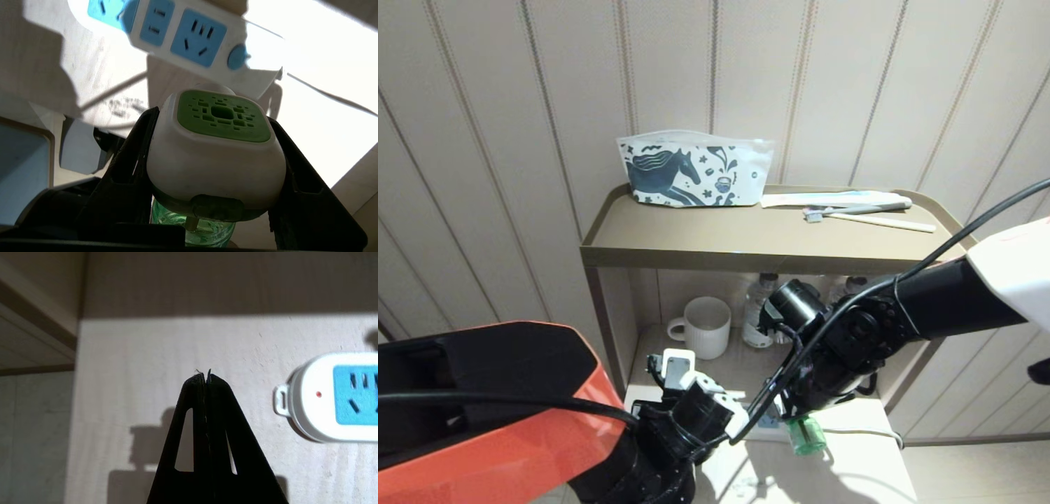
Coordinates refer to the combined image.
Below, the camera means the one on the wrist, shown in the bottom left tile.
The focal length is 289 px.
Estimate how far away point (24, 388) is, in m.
0.963
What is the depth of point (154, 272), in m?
0.226
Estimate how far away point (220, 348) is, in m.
0.208
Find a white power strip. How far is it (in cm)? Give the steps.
Location: (374, 397)
Edge pixels: (366, 443), (368, 352)
Span in pixels = √((368 − 366)² + (443 − 352)²) = 91 px
Actual span ≈ 5.5 cm
Depth = focal length × actual span ÷ span in pixels = 289 × 5.5 ÷ 91 = 17.5 cm
